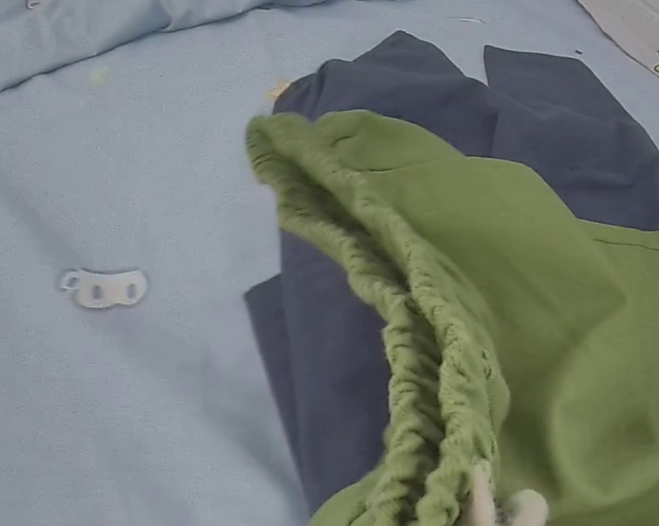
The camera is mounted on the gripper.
Depth of the surface at (159, 276) from the viewer? 22.4 cm
Depth of the surface at (165, 283) from the viewer? 22.1 cm
Depth of the surface at (55, 309) from the viewer? 21.6 cm
Depth of the surface at (84, 117) from the viewer? 33.8 cm
Depth of the surface at (281, 87) from the viewer? 33.1 cm
Depth of the surface at (300, 489) from the viewer? 15.5 cm
How far from the surface at (165, 283) is the surface at (300, 489)? 13.0 cm
What depth does the camera see the surface at (506, 85) at? 31.7 cm
